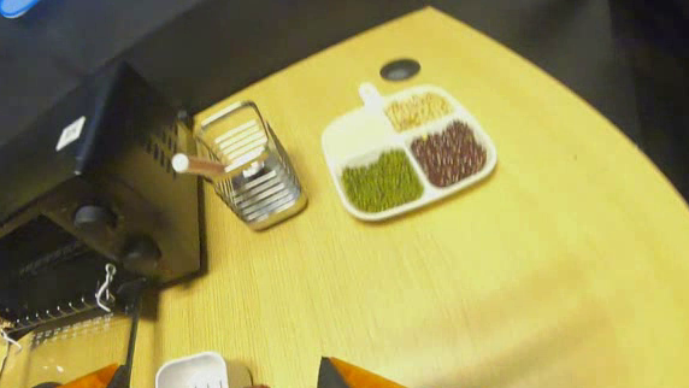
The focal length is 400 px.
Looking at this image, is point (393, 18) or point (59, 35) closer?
point (59, 35)

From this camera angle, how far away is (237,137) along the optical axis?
0.37 meters

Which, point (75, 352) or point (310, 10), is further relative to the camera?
point (310, 10)

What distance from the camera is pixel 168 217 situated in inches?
12.73

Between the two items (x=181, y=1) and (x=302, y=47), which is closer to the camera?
(x=181, y=1)

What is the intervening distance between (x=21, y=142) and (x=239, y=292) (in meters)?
0.35

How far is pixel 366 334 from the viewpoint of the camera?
0.912ft

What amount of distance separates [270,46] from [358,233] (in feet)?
1.20

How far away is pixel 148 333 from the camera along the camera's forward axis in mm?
331

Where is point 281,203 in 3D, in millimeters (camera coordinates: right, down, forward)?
(-60, 10, 365)

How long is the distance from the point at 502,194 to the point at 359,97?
22.5cm

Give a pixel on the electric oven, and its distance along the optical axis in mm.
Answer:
(78, 203), 253 mm

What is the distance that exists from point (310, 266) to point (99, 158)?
20.9cm

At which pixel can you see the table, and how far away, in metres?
(524, 287), 0.264 metres

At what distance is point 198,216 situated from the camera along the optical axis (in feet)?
1.40

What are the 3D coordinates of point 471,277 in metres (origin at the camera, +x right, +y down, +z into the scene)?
(0.103, 0.069, 0.284)

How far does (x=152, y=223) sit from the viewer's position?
30.6 centimetres

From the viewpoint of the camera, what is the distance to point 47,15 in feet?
1.22

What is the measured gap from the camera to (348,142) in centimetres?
40.5
